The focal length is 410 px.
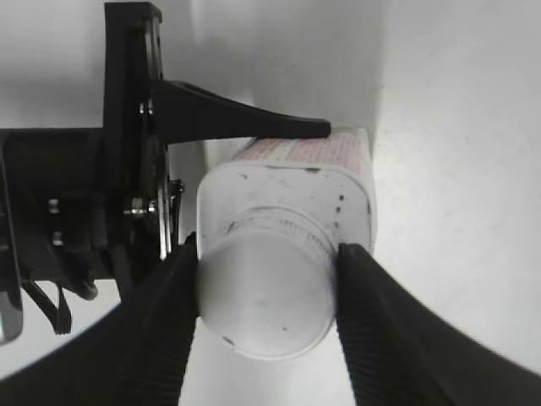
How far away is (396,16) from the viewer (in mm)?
181

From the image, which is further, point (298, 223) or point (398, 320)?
point (298, 223)

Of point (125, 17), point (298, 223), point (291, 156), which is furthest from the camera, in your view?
point (125, 17)

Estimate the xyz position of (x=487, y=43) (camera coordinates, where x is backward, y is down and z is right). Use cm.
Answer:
(-17.7, -6.1, 9.1)

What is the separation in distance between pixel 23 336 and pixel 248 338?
0.934ft

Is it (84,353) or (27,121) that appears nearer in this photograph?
(84,353)

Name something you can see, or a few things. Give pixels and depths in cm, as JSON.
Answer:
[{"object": "cap", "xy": [265, 287], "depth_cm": 10.4}]

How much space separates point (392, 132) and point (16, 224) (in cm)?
16.2

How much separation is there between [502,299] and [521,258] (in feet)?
0.09

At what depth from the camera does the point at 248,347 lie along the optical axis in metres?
0.11

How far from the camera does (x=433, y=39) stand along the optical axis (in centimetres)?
18.1

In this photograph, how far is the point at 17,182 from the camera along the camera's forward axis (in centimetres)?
14.5

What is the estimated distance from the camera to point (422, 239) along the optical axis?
0.22 meters

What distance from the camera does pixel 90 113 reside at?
230 millimetres

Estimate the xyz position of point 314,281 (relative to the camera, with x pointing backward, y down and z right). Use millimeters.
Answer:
(-103, 23, 10)

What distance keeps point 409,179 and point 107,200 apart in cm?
14.1

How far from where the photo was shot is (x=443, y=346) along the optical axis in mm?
71

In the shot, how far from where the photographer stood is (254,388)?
290mm
